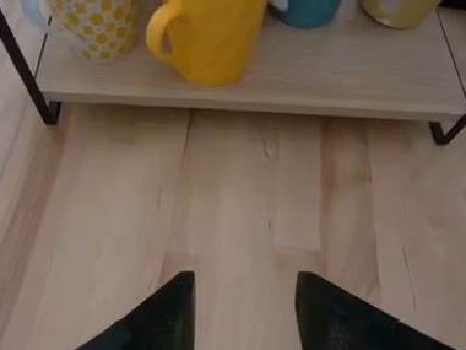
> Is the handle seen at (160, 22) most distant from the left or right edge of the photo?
Right.
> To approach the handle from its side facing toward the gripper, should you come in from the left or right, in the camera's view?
Right.
